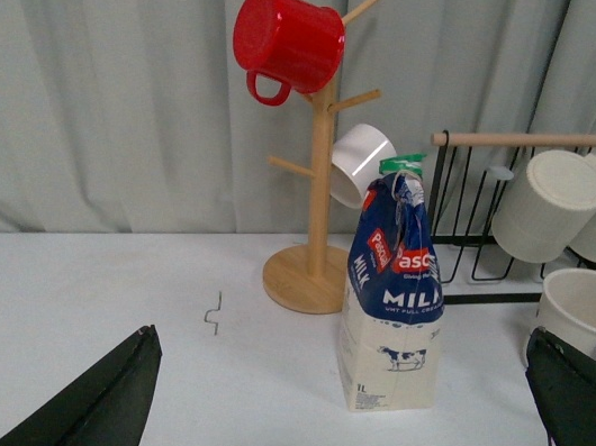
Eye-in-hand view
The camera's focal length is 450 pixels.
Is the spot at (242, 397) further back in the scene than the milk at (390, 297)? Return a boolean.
True

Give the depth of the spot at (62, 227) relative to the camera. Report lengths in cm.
61.1 centimetres.

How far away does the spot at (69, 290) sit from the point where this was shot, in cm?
51.4 centimetres.

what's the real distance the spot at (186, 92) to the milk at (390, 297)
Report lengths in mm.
333 millimetres.

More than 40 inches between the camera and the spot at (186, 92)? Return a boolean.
False

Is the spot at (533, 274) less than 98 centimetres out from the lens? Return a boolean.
True

